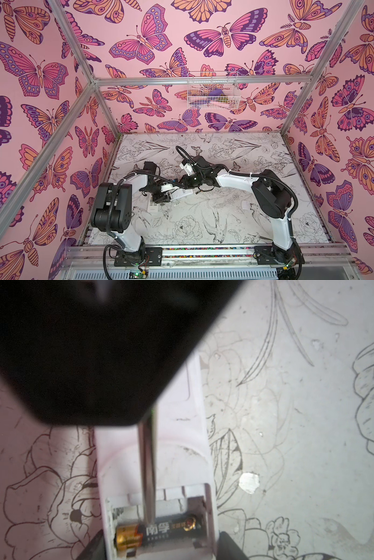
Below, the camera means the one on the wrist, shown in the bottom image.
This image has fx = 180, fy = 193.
[request] Vertically, in the gripper's view, how far is the batteries near column 159, row 531 from the jaws' center line, in cm? Format: JSON Positive means up.
[reply] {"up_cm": 0.5}
[request] Which way and how far, horizontally and vertically, to line the fingers up with the white remote control near column 181, row 466, in cm? Format: JSON Use signs: + is right and up.
[reply] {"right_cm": 1.0, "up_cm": 3.8}
[request] the depth at the white remote control near column 181, row 466, in cm? Format: JSON
[reply] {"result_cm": 8.6}
